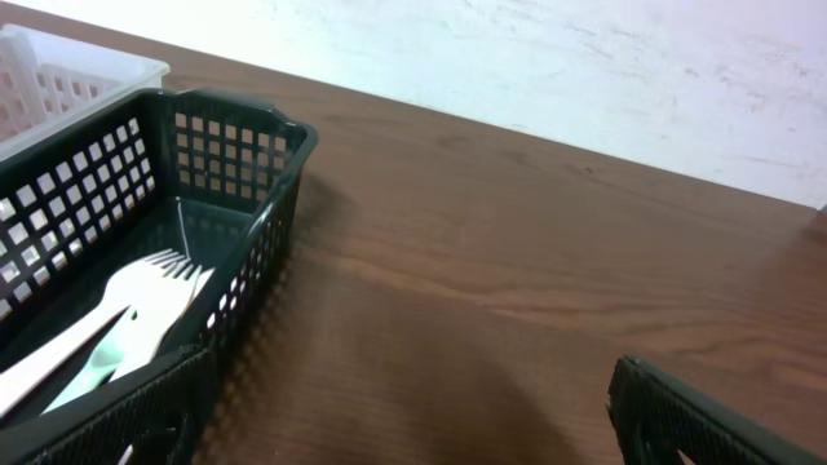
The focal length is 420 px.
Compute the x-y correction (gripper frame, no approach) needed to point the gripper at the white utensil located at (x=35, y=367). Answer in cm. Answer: 18.3 centimetres left, then 7.4 centimetres down
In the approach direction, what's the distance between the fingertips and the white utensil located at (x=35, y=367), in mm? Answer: 83 millimetres
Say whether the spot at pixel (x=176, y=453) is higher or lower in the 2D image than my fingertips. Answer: lower
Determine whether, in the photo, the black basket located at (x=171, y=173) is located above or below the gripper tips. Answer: above
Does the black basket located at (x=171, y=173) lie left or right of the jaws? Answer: left
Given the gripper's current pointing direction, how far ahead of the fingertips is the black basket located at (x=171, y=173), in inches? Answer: 9.0 inches
